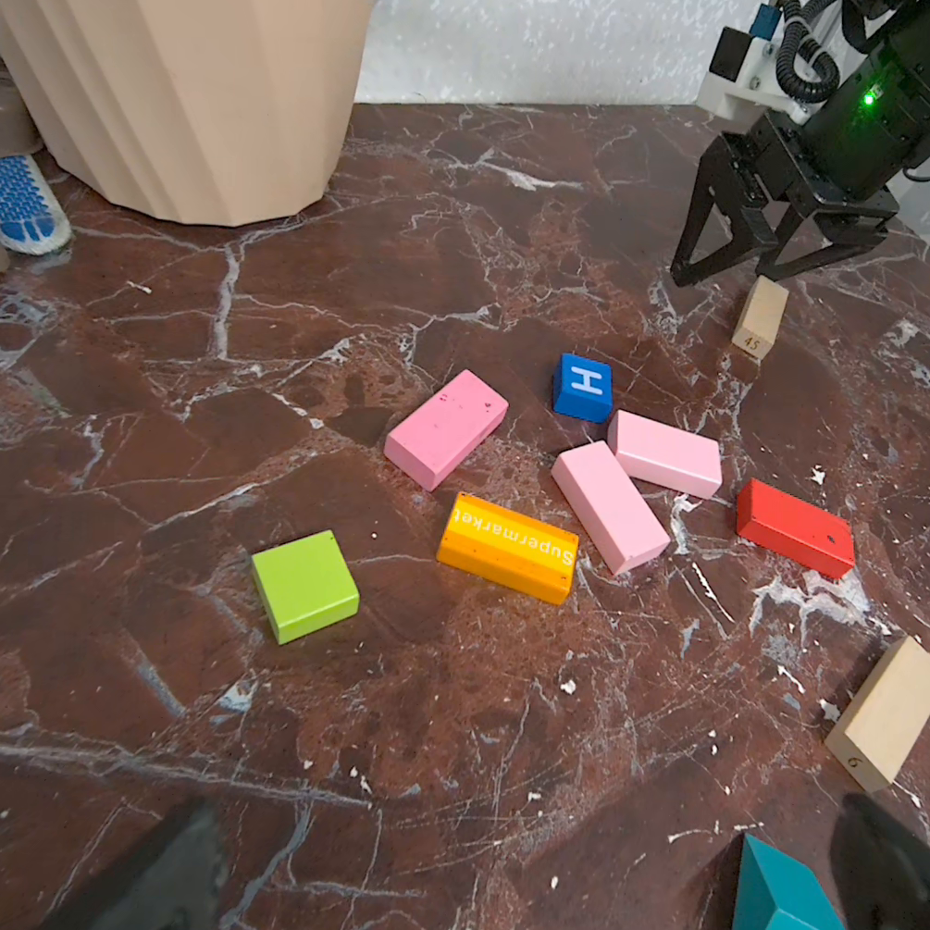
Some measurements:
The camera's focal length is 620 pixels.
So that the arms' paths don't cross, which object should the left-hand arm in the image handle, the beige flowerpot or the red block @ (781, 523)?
the beige flowerpot
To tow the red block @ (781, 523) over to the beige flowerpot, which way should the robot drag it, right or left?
left
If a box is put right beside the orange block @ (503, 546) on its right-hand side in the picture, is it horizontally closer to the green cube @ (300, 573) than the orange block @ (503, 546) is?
no
